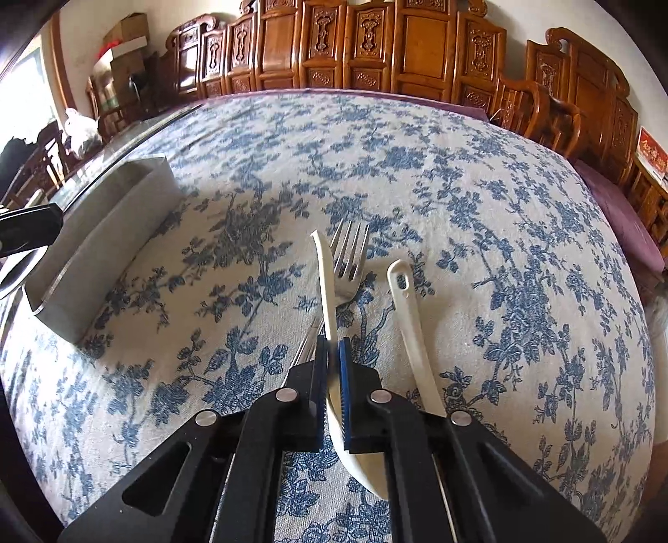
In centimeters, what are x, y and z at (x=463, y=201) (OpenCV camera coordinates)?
(12.7, -7.8, 21.8)

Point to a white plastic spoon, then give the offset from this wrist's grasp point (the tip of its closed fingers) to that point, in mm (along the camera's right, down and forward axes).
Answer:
[324, 272], offset (-6, -42, 14)

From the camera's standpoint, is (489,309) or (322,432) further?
(489,309)

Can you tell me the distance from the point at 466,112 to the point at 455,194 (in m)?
0.832

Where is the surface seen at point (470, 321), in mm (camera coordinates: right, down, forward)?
(88, 25, 146)

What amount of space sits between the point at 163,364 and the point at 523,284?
0.866ft

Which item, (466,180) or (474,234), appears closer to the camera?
(474,234)

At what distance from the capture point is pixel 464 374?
127 millimetres

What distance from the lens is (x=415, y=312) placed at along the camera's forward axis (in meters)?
0.149

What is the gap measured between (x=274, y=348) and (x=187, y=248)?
0.409ft

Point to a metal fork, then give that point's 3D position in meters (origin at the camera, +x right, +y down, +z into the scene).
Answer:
(349,259), at (0.012, -0.016, 0.178)

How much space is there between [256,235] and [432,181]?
18.1 cm

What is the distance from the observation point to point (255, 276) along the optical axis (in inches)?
6.81

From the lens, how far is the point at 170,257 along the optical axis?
0.190m

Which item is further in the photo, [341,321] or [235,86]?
[235,86]

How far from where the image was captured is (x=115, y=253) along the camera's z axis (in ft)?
0.553

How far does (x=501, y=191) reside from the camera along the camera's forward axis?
23.3 centimetres

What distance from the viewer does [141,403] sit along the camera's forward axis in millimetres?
118

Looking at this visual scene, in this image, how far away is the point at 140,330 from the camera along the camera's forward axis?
149mm
